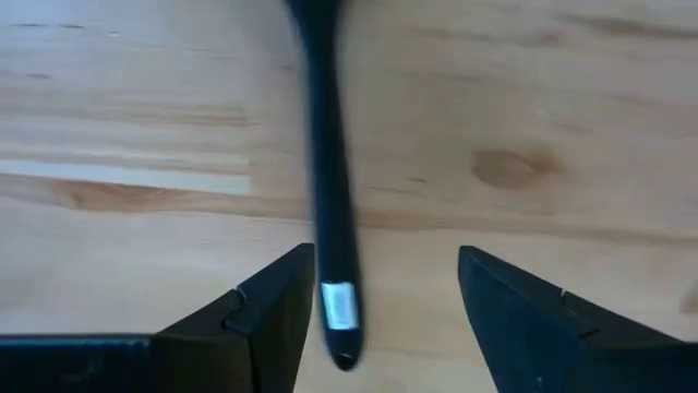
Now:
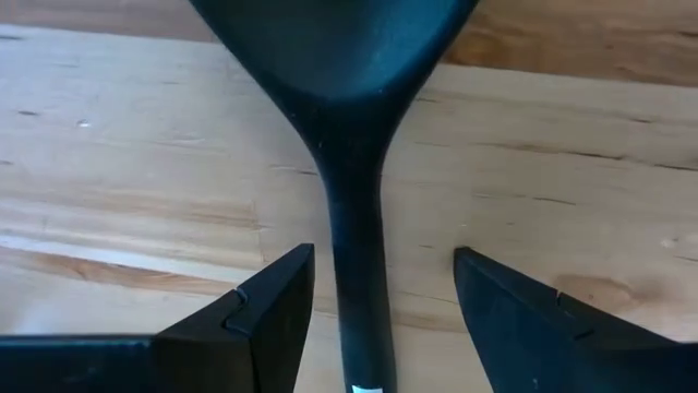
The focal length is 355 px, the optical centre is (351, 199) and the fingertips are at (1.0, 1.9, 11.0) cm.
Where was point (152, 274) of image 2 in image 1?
[149, 192]
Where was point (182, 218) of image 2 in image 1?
[184, 123]
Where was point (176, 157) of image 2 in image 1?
[184, 65]
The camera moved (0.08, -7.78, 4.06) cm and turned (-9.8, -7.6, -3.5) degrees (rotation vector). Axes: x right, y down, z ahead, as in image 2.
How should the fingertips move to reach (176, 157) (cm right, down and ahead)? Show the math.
In image 1: (184, 65)
Lens distortion: small
Without the rotation = (184, 65) rotated by (9.8, 7.6, 3.5) degrees = (238, -10)
Shift in y = -10 - 157 = -167 px
Pixels from centre = -10 - 199 = -209 px
Depth = (focal length * move down - pixels from centre * move ahead) / shift = (355 * (-7.78) - (-209) * 4.06) / (-167) = (-2761.9 - (-848.54)) / (-167) = -1913.36 / (-167) = 11.5 cm
Right of the camera = (x - centre x) * depth / focal length = (176 - 351) * 11.5 / 355 = -5.7 cm
Down from the camera = (y - centre y) * depth / focal length = (157 - 199) * 11.5 / 355 = -1.4 cm
Offset = (right, down, depth) - fingertips = (-5.7, -1.4, 11.5) - (1.0, 1.9, 11.0) = (-6.7, -3.3, 0.5) cm
Would closing now pinch that exact spot? no
